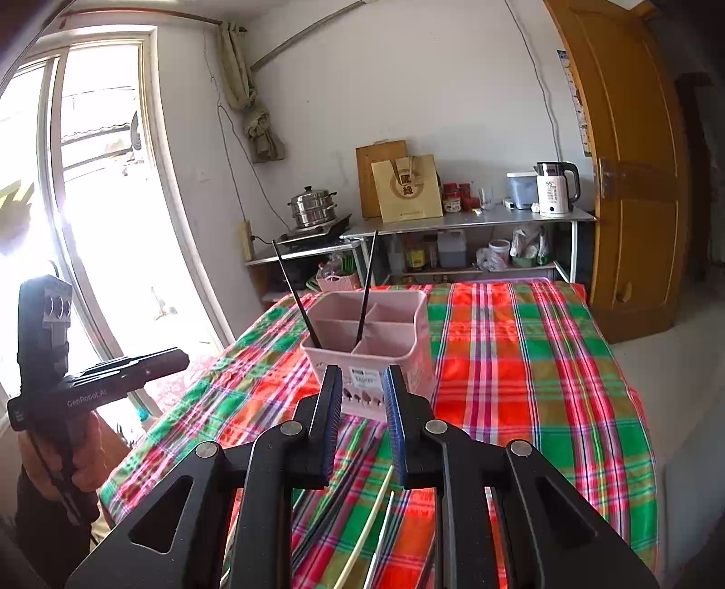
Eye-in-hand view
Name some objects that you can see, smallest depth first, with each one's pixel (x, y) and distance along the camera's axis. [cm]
pink plastic basket: [396, 331], 32.0 cm
white electric kettle: [555, 200], 89.1 cm
blue plastic container: [523, 189], 111.3 cm
pink plastic basket: [350, 282], 140.2 cm
wooden cutting board: [366, 156], 147.7 cm

